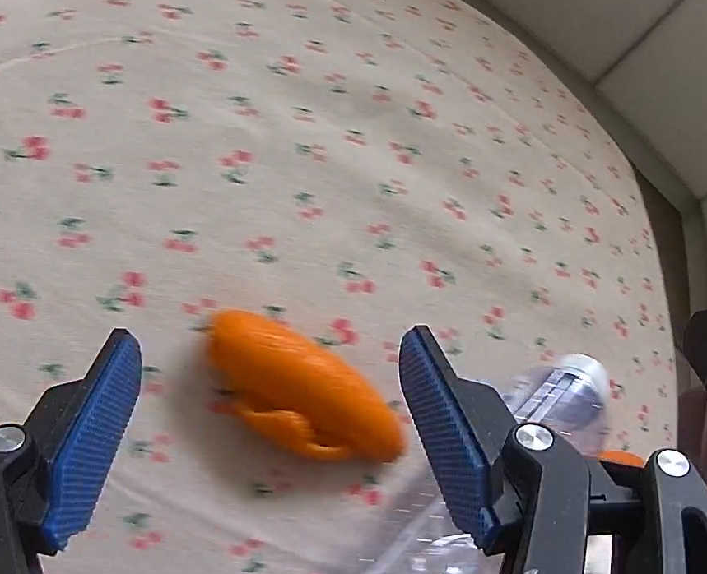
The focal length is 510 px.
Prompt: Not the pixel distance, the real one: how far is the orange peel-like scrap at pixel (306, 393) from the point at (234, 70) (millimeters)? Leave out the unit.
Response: 167

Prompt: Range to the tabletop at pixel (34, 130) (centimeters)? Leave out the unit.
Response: 17.5

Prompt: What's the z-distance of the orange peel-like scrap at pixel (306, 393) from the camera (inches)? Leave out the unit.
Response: 6.6

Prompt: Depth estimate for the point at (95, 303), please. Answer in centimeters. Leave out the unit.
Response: 16.8

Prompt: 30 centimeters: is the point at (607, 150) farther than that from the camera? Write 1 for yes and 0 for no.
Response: 1

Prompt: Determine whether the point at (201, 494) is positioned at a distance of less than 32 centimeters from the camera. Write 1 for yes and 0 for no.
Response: 1

